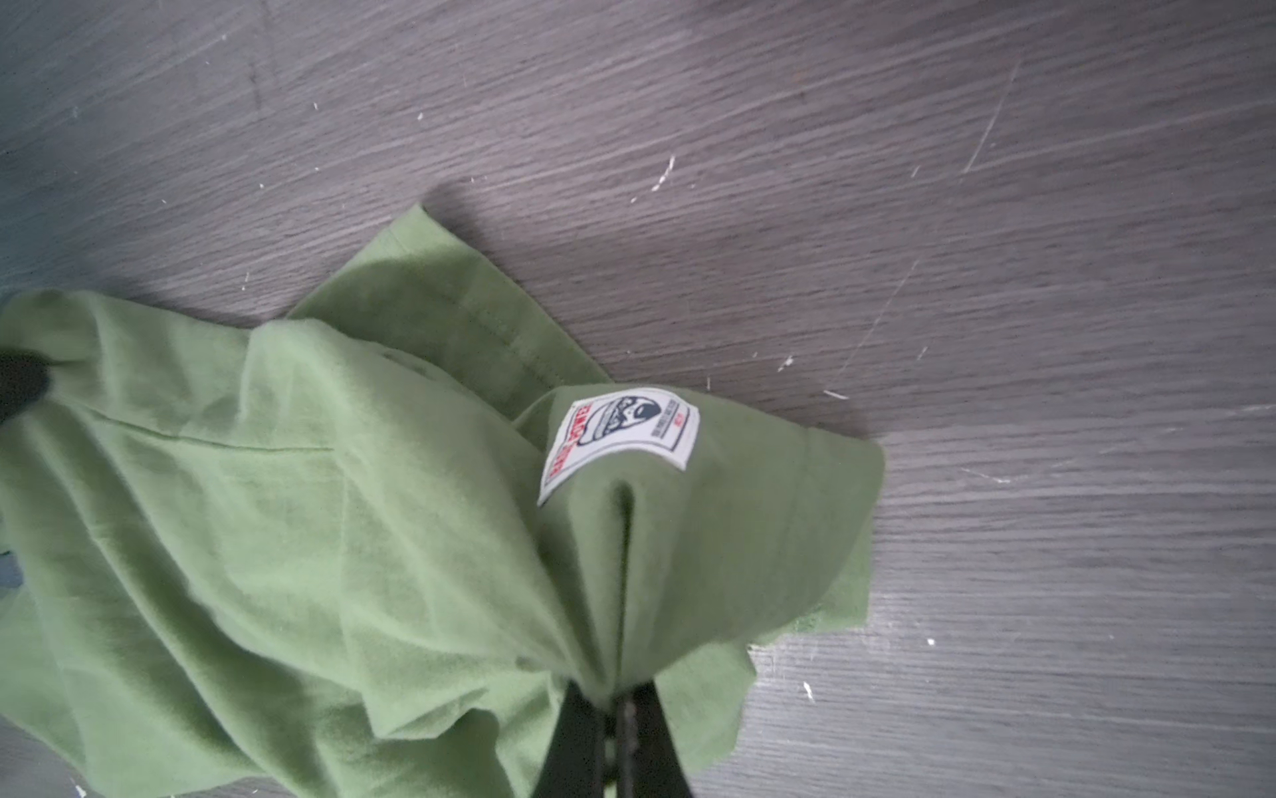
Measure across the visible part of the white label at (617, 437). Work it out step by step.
True span ≈ 3.7 cm
Opposite edges: (547, 456), (699, 417)
Apparent span = √((699 - 547)² + (456 - 417)²) = 157 px
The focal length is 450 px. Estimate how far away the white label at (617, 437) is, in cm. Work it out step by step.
Distance from the camera = focal length · true span / apparent span = 450 · 3.7 / 157 = 10.6 cm
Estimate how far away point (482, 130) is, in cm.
16.6
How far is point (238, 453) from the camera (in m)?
0.194
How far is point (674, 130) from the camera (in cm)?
14.6
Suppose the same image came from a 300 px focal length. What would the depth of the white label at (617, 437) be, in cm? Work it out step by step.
Distance from the camera = focal length · true span / apparent span = 300 · 3.7 / 157 = 7.1 cm
